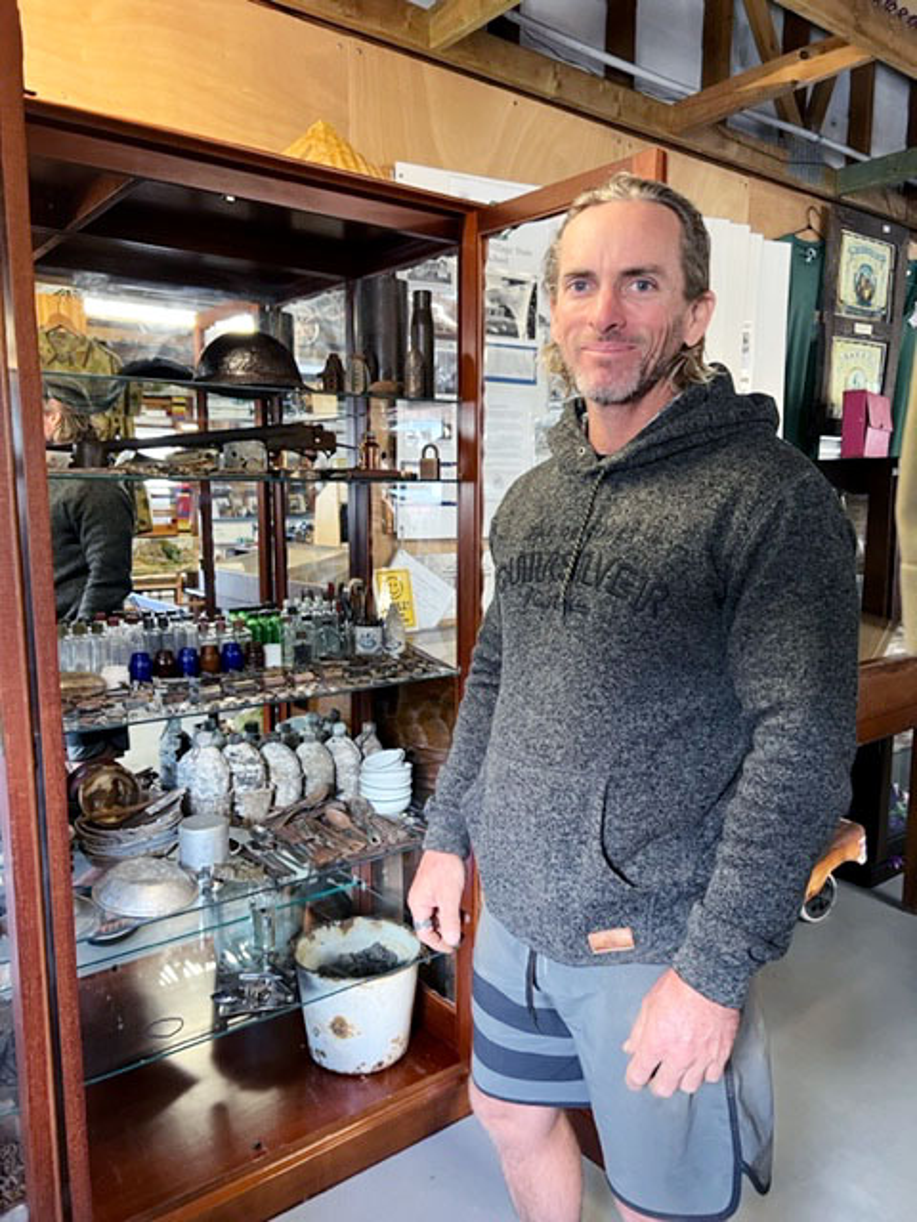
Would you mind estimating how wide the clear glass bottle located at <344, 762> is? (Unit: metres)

Approximately 0.059 m

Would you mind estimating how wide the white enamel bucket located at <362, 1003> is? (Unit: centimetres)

Approximately 23.9 cm

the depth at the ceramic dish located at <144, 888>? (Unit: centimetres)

Approximately 228.3 cm

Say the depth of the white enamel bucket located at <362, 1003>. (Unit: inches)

Approximately 101.5 in

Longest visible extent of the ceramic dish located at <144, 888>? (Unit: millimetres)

Approximately 193 mm

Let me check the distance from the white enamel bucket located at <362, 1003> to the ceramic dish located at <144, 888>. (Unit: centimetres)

Approximately 57.1 cm

